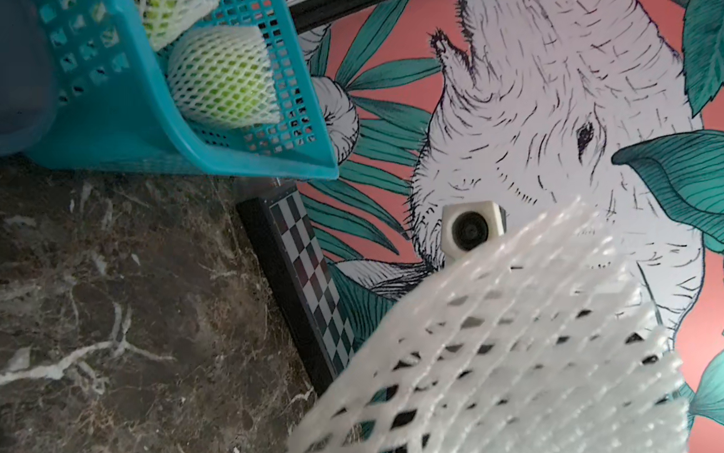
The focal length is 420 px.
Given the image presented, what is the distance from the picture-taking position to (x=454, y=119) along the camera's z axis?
0.695 m

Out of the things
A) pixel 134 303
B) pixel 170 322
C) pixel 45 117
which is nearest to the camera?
pixel 45 117

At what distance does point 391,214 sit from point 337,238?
0.098m

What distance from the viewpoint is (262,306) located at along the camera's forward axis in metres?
0.467

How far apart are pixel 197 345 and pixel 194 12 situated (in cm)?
22.7

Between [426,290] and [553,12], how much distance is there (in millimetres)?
724

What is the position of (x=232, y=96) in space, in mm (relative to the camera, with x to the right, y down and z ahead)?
(-117, -112, 430)

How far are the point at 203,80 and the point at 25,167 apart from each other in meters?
0.188

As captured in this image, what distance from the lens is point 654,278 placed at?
0.611 metres

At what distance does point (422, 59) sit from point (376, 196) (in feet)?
0.730

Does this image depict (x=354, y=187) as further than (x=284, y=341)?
Yes

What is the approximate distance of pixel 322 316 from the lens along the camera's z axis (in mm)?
543

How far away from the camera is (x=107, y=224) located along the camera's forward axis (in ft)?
0.983

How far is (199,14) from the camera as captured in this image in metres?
0.337

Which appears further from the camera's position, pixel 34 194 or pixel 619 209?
pixel 619 209

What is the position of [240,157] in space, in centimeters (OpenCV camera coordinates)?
(-6.7, -3.5, 25.8)

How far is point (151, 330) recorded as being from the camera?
0.990 feet

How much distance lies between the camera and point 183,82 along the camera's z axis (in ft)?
1.380

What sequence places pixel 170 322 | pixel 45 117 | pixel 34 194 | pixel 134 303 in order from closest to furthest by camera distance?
1. pixel 45 117
2. pixel 34 194
3. pixel 134 303
4. pixel 170 322

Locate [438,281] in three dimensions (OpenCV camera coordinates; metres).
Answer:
(0.019, 0.013, 0.101)

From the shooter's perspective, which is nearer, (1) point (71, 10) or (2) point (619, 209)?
(1) point (71, 10)

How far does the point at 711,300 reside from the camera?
1.937 ft

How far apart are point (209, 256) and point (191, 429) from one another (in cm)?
14.8
